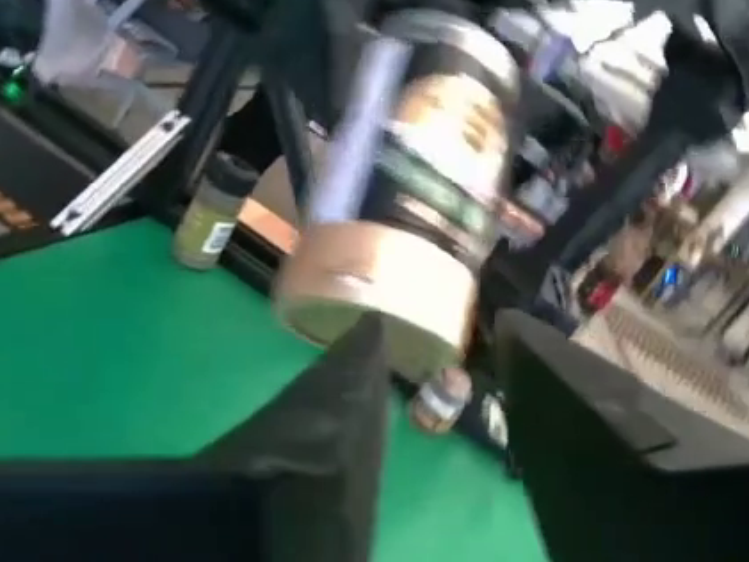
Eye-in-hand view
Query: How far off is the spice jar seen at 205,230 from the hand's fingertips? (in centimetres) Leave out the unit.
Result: 44.4
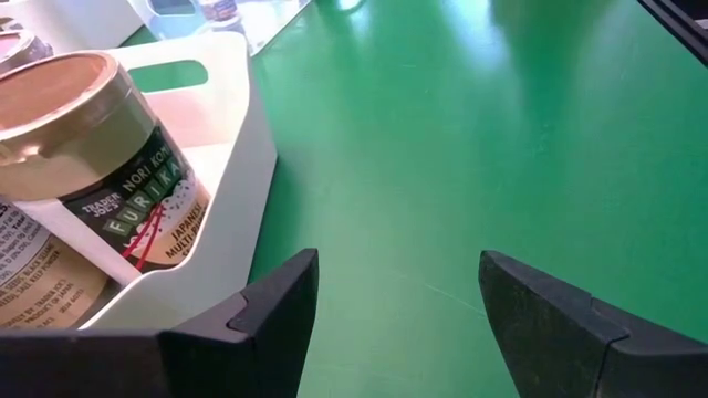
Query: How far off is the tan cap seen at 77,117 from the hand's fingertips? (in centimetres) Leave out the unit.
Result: 10.5
